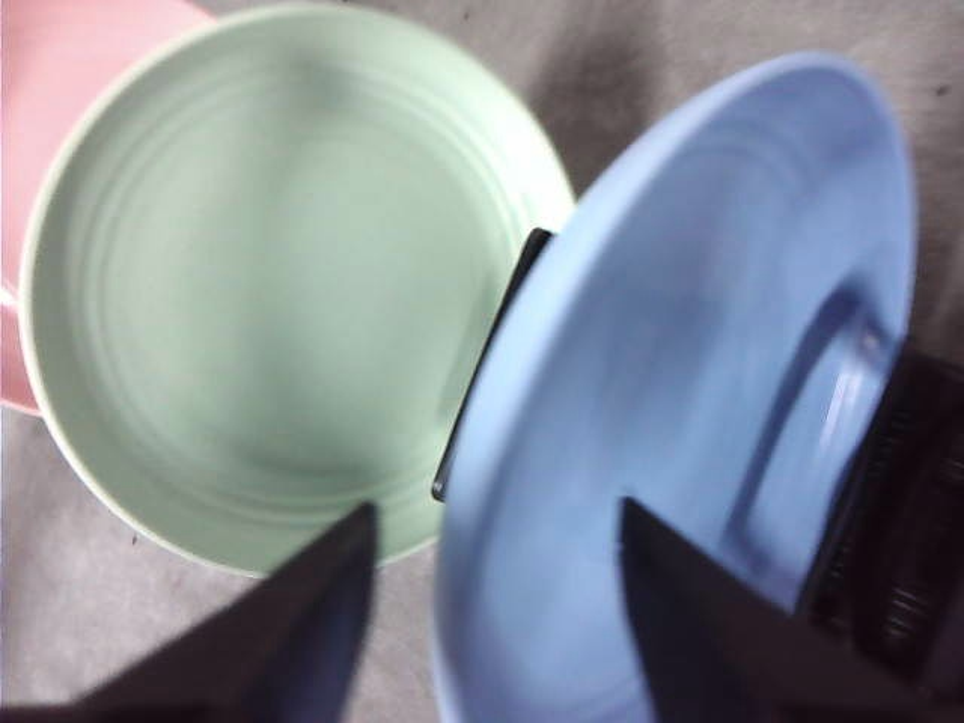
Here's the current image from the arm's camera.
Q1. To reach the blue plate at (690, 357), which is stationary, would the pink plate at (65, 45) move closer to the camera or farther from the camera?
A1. closer

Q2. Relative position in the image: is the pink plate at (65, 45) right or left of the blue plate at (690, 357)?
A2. left

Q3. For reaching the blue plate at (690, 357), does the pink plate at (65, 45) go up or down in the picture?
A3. down

